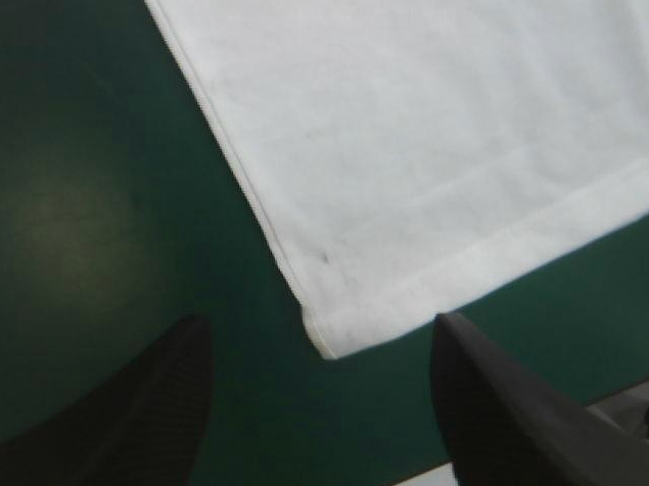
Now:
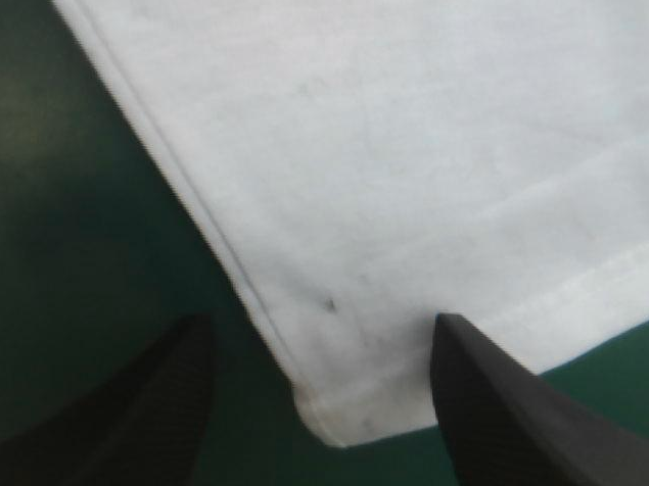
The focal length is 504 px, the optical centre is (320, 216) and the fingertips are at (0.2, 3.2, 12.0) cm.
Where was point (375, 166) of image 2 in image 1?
[348, 176]
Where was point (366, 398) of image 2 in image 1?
[347, 317]
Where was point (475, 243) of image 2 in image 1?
[409, 220]
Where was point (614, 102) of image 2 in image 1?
[481, 139]
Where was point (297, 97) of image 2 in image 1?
[305, 139]
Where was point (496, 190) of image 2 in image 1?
[417, 189]
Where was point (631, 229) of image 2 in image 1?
[507, 215]
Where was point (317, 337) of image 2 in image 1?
[317, 277]
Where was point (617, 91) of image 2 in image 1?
[481, 131]
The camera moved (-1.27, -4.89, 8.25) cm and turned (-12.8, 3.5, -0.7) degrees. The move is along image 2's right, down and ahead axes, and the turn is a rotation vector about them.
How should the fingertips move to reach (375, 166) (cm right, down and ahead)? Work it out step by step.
Match in image 1: (348, 176)
Lens distortion: small
Corrected for the turn = (348, 176) rotated by (12.8, -3.5, 0.7) degrees = (319, 59)
Shift in y = 59 - 166 = -107 px
Pixels from centre = 59 - 216 = -157 px
Depth = (focal length * move down - pixels from centre * move ahead) / shift = (504 * (-4.89) - (-157) * 8.25) / (-107) = (-2464.56 - (-1295.25)) / (-107) = -1169.31 / (-107) = 10.9 cm
Right of the camera = (x - centre x) * depth / focal length = (375 - 320) * 10.9 / 504 = 1.2 cm
Down from the camera = (y - centre y) * depth / focal length = (166 - 216) * 10.9 / 504 = -1.1 cm
Offset = (right, down, depth) - fingertips = (1.2, -1.1, 10.9) - (0.2, 3.2, 12.0) = (1.0, -4.3, -1.1) cm
Is that point where the fingertips would close? no
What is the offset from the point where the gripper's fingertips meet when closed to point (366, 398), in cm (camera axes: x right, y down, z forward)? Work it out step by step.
Match in image 1: (347, 317)
Lens distortion: small
Corrected for the turn = (347, 317) rotated by (12.8, -3.5, 0.7) degrees = (315, 203)
Shift in y = 203 - 398 = -195 px
Pixels from centre = 203 - 216 = -13 px
Depth = (focal length * move down - pixels from centre * move ahead) / shift = (504 * (-4.89) - (-13) * 8.25) / (-195) = (-2464.56 - (-107.25)) / (-195) = -2357.31 / (-195) = 12.1 cm
Right of the camera = (x - centre x) * depth / focal length = (366 - 320) * 12.1 / 504 = 1.1 cm
Down from the camera = (y - centre y) * depth / focal length = (398 - 216) * 12.1 / 504 = 4.4 cm
Offset = (right, down, depth) - fingertips = (1.1, 4.4, 12.1) - (0.2, 3.2, 12.0) = (0.9, 1.2, 0.1) cm
Is that point where the fingertips would close? maybe
